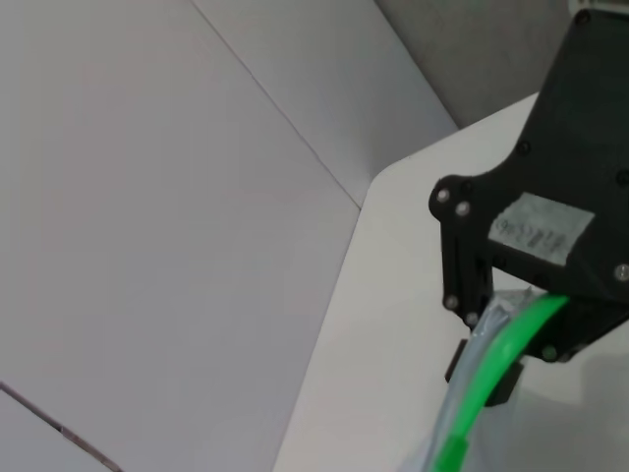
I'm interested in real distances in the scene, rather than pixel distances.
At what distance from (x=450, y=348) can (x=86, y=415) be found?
0.244m

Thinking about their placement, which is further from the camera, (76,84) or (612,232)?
(76,84)

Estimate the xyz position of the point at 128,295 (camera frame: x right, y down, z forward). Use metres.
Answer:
(-0.126, 0.040, 0.421)

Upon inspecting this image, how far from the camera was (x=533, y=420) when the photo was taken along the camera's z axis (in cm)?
34.0

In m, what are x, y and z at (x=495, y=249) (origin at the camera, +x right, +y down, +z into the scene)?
(0.059, 0.003, 0.189)

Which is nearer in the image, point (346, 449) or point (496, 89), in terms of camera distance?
point (346, 449)

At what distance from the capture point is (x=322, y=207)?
2.092ft

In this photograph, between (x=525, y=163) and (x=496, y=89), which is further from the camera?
(x=496, y=89)

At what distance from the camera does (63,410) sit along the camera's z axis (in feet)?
1.187

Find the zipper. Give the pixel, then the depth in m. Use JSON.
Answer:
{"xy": [477, 399], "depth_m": 0.150}

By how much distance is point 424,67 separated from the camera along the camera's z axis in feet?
3.156

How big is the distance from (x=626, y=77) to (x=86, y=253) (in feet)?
1.114

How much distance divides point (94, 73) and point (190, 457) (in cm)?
29.4

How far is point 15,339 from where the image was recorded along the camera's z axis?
1.159ft

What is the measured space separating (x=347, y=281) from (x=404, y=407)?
19.4 cm

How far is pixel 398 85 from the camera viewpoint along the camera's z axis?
34.86 inches

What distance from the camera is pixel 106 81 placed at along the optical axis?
0.469 m

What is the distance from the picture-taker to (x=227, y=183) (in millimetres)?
535
